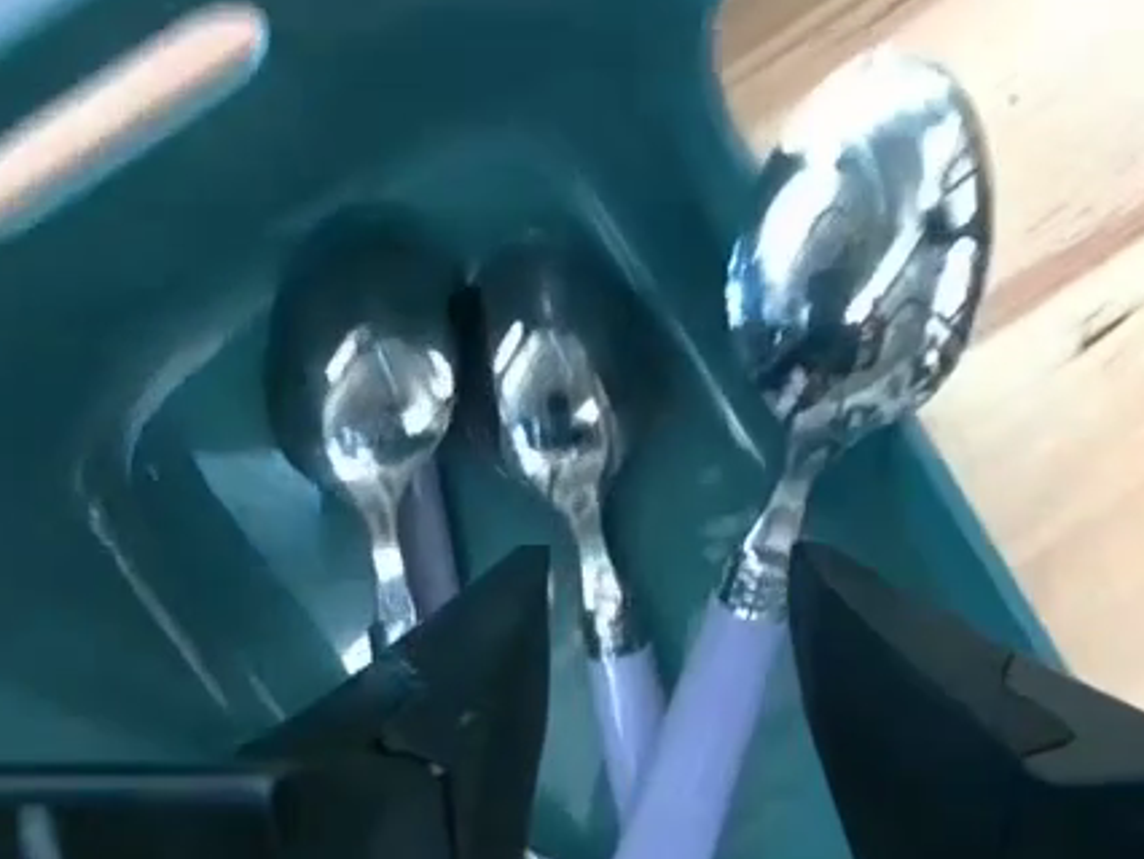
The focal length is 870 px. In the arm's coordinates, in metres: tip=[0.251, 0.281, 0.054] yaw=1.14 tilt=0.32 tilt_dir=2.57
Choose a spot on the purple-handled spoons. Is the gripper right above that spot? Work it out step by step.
Purple-handled spoons: at (809, 347)
Going straight down, the gripper lands at: (638, 522)
Error right in the picture ≈ 0.018 m
Error up in the picture ≈ 0.030 m
Picture right, in the arm's axes = (cos(yaw), sin(yaw)) = (cos(1.14), sin(1.14)) = (0.418, 0.909)
Picture up, in the arm's axes = (-sin(yaw), cos(yaw)) = (-0.909, 0.418)
Move = error right × picture right + error up × picture up = 0.018 × (0.418, 0.909) + 0.030 × (-0.909, 0.418) = (-0.020, 0.029) m
Target = tip + move = (0.251, 0.281) + (-0.020, 0.029) = (0.231, 0.310) m
Distance to move = √((-0.020)² + 0.029²) = 0.035 m
Lined up (within 0.02 m)? 0.035 ≥ 0.02, so no
